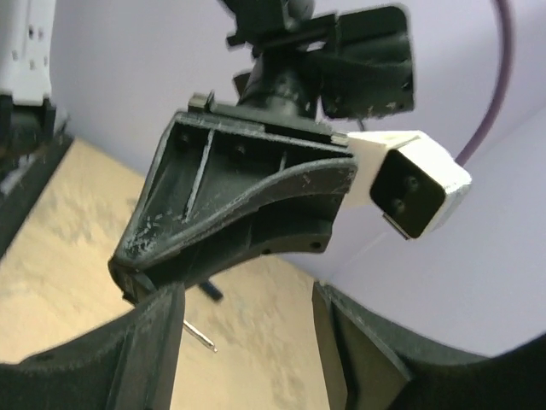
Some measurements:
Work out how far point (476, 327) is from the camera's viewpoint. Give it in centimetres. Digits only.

69.5

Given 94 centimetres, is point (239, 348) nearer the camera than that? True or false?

true

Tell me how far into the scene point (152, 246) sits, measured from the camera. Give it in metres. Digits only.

0.161

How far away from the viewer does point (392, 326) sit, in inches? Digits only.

3.6

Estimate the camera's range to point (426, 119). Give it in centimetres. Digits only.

79.8

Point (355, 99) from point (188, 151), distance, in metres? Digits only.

0.121

